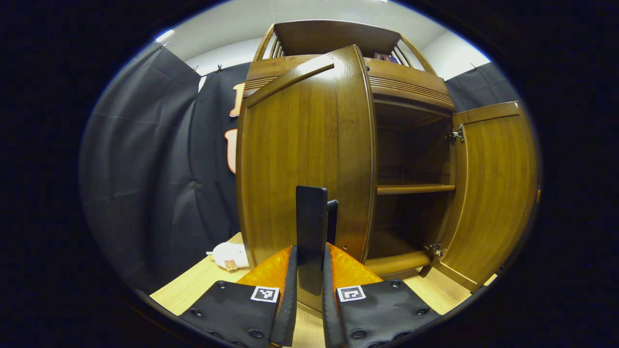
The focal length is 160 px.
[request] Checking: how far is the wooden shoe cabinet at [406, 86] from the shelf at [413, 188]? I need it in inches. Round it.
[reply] 11 in.
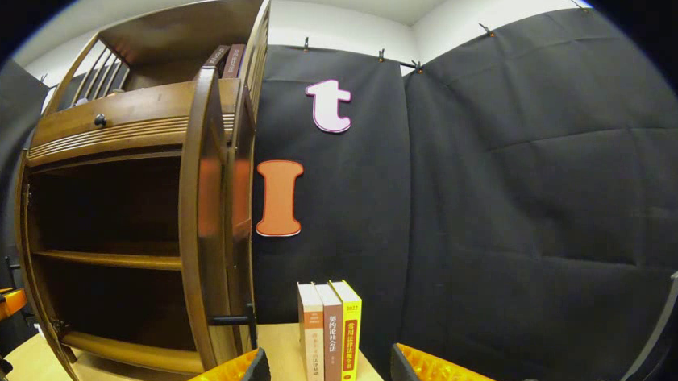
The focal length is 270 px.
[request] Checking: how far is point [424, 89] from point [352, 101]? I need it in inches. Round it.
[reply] 15 in.
